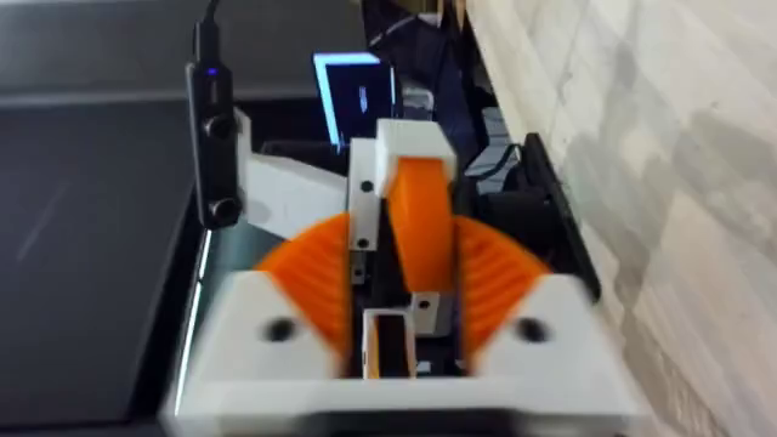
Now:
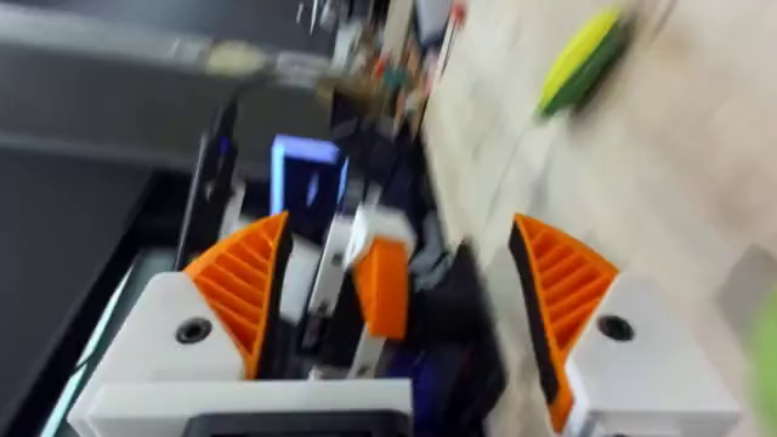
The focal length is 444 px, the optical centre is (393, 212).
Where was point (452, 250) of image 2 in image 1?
[518, 143]
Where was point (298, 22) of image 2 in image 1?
out of view
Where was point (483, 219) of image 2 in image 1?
[552, 103]
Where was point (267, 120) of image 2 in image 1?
[305, 38]
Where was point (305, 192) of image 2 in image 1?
[355, 107]
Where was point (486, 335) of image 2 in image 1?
[569, 240]
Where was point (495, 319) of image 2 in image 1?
[580, 218]
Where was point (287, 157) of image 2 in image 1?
[330, 74]
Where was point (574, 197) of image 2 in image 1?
[678, 53]
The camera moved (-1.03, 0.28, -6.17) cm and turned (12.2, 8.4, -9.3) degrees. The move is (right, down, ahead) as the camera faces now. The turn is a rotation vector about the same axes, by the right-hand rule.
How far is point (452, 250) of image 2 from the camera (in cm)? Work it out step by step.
Match in image 1: (518, 143)
Lens distortion: small
Without the rotation = (518, 143) rotated by (-12.2, -8.4, 9.3) degrees = (451, 254)
Parallax in y = 254 - 250 = 4 px, too small to triangulate
Depth by eye ~ 64.9 cm
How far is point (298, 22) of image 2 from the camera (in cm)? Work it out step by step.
Match in image 1: out of view, so can't triangulate
Depth by eye ~ 345.4 cm
